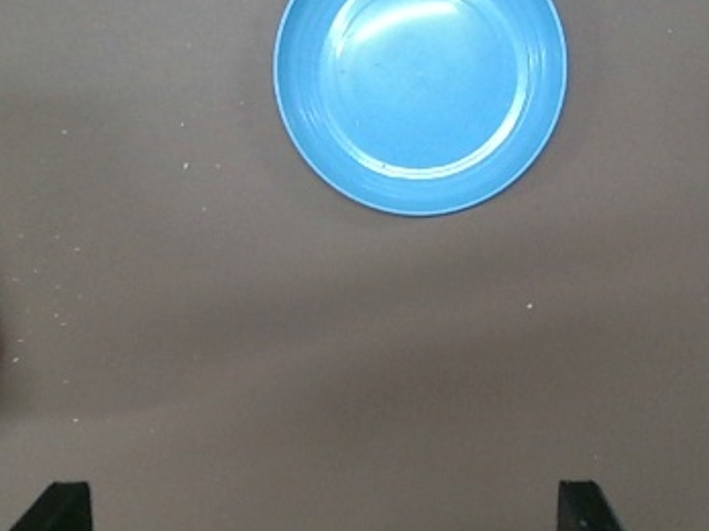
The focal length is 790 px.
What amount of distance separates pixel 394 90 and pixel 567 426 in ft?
0.931

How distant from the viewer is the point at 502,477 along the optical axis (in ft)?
2.015

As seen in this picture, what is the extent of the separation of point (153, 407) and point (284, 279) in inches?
5.60

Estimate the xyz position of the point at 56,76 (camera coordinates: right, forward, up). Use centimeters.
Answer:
(-21.3, 56.0, 13.6)

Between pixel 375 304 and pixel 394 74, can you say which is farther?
pixel 375 304

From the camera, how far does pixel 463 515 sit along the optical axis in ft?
2.042

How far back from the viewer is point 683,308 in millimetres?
579

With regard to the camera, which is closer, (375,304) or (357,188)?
(357,188)

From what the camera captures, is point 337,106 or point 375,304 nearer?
point 337,106

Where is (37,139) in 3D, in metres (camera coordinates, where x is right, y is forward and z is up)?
(-0.229, 0.571, 0.092)

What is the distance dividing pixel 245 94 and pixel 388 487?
1.035ft

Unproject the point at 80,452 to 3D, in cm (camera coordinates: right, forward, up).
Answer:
(-21.0, 62.4, -14.2)

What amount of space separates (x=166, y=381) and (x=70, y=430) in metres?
0.085

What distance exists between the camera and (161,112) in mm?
563

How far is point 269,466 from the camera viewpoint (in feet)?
2.034

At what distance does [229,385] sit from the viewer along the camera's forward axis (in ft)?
1.991

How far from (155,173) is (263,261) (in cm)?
10.1

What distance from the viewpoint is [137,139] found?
1.863 feet

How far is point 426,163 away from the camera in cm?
55.7

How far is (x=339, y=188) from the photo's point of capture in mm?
549

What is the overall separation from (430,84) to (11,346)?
36.9 centimetres
